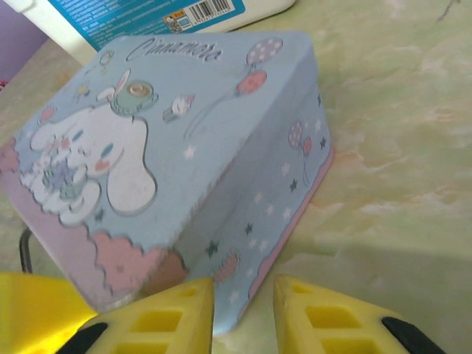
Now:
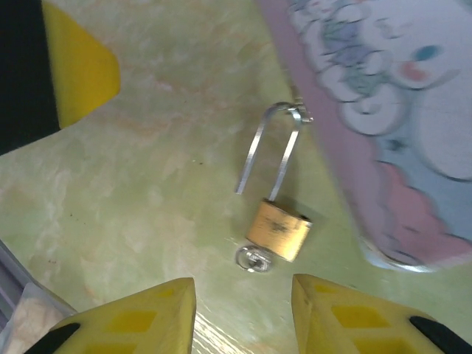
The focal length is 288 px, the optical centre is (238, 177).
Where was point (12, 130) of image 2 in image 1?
moved
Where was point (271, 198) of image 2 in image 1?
hidden
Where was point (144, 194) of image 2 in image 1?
out of view
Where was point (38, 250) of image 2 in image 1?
out of view
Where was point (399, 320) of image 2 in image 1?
on the gripper
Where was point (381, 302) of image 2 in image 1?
on the gripper
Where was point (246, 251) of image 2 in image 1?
out of view
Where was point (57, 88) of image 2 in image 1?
out of view
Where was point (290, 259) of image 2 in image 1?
out of view
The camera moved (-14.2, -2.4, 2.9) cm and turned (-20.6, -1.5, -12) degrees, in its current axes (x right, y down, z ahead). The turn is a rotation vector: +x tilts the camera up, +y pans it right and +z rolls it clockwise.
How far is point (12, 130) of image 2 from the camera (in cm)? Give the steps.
In image 1: it moved, so can't triangulate
Estimated depth ≈ 7.7 cm
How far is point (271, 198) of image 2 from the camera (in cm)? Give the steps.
In image 1: hidden, so can't triangulate
Estimated depth ≈ 18.2 cm
